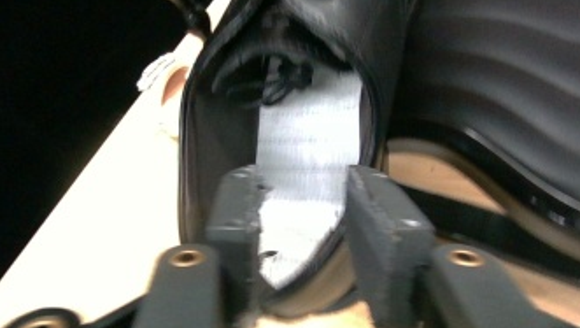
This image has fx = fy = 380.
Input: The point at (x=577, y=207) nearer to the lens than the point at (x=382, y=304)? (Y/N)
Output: N.
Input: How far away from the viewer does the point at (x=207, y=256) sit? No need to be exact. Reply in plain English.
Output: It's roughly 7 cm from the lens.
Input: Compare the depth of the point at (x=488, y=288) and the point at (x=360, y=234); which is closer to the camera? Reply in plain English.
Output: The point at (x=488, y=288), by the look of it.
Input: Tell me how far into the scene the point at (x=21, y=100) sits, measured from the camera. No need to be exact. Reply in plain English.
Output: It's 96 cm away.
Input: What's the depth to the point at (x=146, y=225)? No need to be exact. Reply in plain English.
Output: That's 38 cm.
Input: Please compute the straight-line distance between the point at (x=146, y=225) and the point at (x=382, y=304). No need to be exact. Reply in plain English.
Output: Looks like 35 cm.
